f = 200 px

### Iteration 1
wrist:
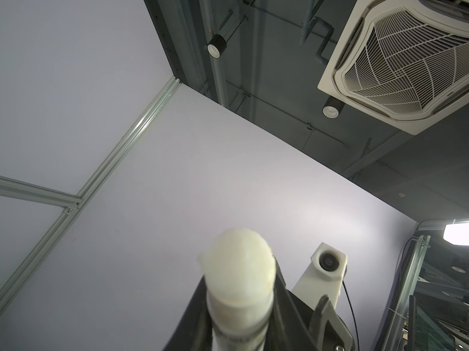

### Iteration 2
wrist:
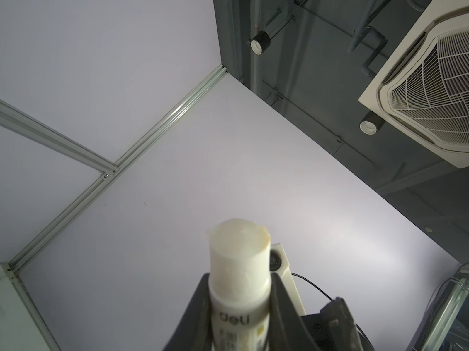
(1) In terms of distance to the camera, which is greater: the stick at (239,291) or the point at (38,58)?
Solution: point at (38,58)
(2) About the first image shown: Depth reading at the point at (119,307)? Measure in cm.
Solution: 61.8
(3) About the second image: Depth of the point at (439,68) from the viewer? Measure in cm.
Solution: 119.3
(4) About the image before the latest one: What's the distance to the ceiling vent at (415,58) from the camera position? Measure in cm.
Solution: 123.4
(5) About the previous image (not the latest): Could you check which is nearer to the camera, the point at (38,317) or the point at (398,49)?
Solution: point at (38,317)
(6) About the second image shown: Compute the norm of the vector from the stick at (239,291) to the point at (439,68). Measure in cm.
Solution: 184.4
